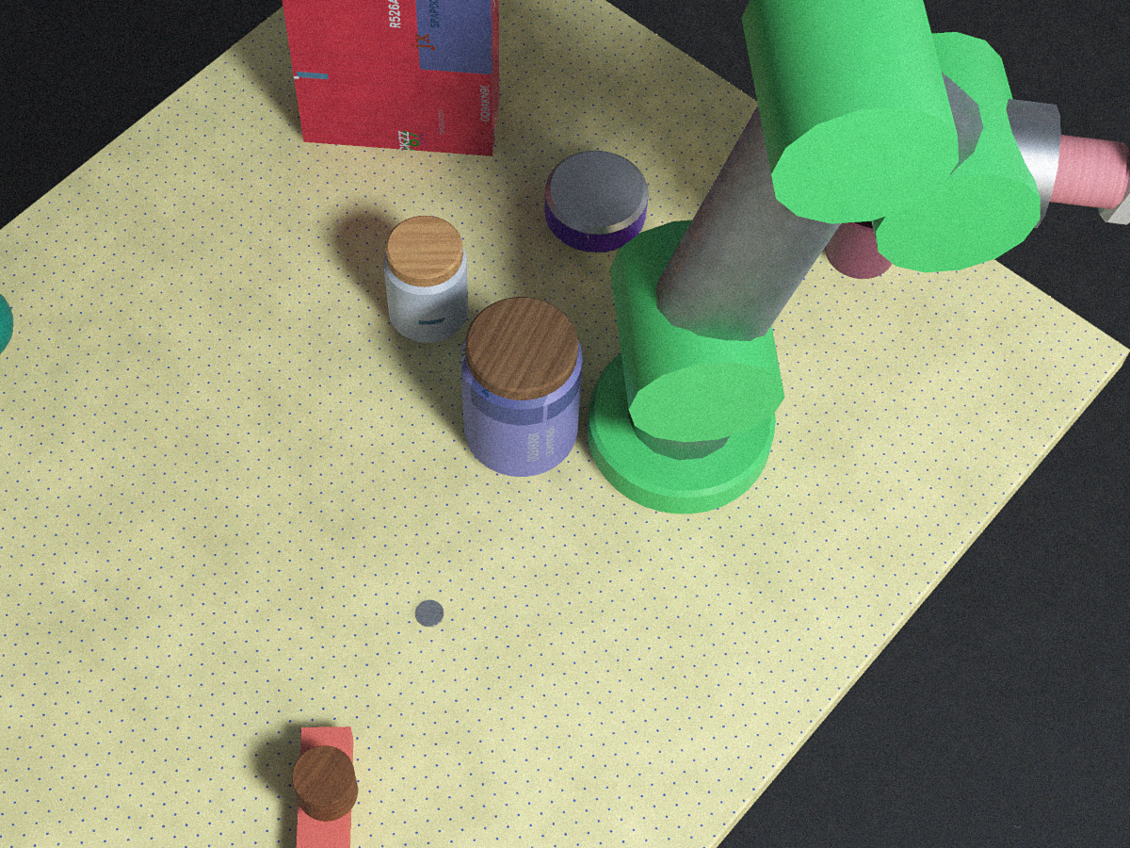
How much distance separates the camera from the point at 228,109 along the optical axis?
1608 mm

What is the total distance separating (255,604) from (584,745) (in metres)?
0.27

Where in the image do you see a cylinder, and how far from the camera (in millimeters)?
(325, 783), 1250 millimeters

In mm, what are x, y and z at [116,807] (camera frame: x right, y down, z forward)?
(-313, 267, 1301)

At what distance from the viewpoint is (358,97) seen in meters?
1.53

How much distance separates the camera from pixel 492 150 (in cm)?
158.2

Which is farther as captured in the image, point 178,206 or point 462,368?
point 178,206

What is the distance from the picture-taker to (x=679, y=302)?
1.26 metres

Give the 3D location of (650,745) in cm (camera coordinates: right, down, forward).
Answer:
(6.1, 23.0, 133.4)

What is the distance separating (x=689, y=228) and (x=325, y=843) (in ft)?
1.58

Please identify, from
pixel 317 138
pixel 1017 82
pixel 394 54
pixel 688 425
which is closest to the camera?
pixel 688 425

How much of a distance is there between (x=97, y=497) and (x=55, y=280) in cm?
20.6

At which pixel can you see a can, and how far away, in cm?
(595, 201), 152.7 cm

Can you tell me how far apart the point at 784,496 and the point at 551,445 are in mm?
187

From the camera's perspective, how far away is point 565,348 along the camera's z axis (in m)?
1.34

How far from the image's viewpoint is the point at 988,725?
201.2 cm

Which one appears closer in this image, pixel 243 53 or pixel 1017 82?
pixel 243 53

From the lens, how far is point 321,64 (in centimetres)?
150.2

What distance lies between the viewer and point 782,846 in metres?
1.94
